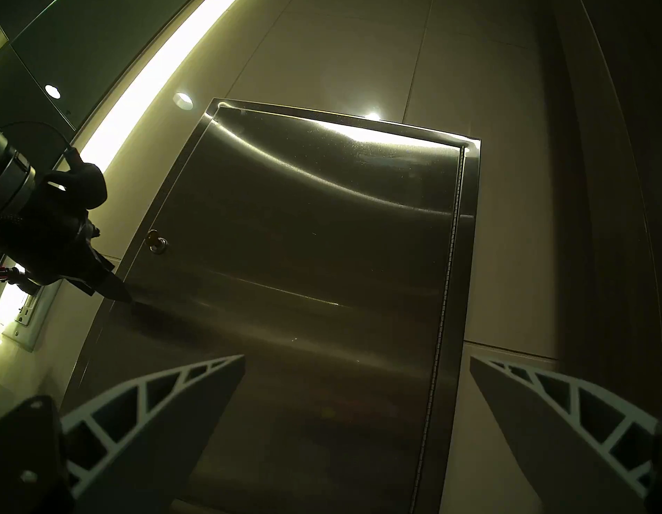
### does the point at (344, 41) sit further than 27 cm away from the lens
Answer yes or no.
Yes.

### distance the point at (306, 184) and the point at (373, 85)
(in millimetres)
235 mm.

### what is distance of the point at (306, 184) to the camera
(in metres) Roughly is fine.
0.48 m.

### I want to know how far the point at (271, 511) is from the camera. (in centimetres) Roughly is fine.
31 cm.

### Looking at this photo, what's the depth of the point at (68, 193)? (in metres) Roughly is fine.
0.30 m.

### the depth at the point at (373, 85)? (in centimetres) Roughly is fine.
57 cm.

